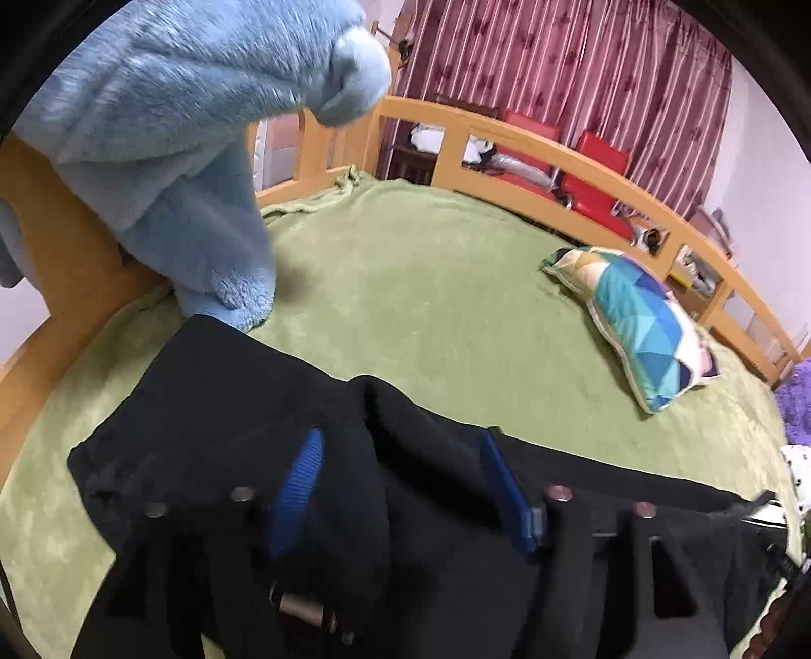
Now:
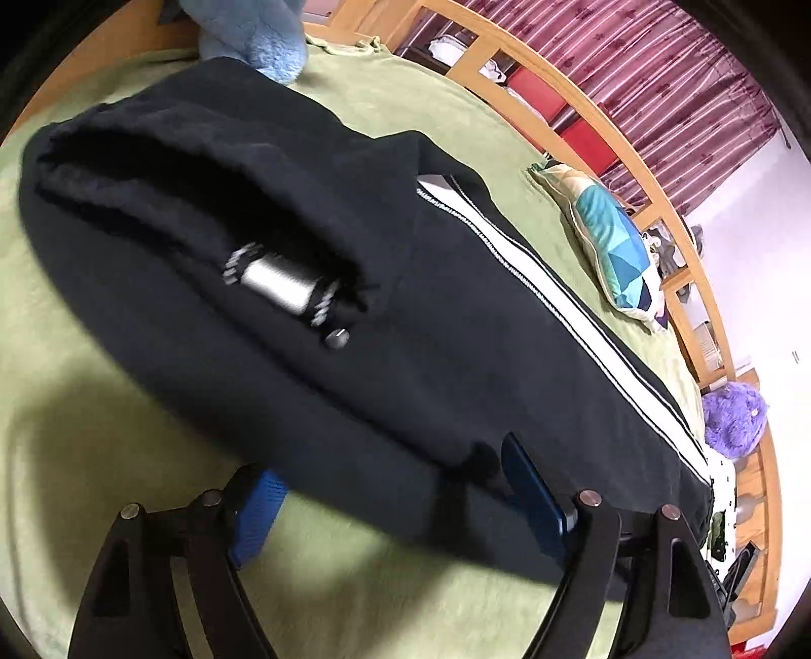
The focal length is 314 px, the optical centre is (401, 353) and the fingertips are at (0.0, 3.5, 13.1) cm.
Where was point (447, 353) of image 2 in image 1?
[442, 605]
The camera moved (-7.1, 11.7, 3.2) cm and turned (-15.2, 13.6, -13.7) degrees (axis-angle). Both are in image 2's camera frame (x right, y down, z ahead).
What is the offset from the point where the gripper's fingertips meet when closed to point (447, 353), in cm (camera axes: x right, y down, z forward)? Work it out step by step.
In image 1: (442, 605)
Lens distortion: too large to triangulate
Depth by eye ≈ 15.0 cm
Right of the camera = (x - centre x) * depth / focal length = (447 - 401) * 15.0 / 314 = 2.2 cm
Down from the camera = (y - centre y) * depth / focal length = (353 - 353) * 15.0 / 314 = 0.0 cm
Offset = (right, down, depth) - fingertips = (2.2, 0.0, 15.0) - (0.0, 3.5, 13.1) = (2.2, -3.5, 1.9) cm
Would the fingertips close on that exact spot? no
